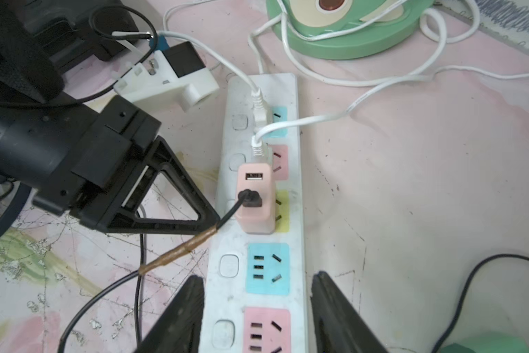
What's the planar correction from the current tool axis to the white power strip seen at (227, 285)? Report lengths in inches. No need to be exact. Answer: left 1 inch; down 3 inches
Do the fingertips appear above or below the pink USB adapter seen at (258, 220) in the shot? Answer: below
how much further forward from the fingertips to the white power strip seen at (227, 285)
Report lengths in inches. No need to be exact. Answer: ~2 inches
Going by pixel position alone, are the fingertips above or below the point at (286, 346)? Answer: above
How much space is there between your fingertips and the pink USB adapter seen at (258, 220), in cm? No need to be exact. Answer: ~6 centimeters
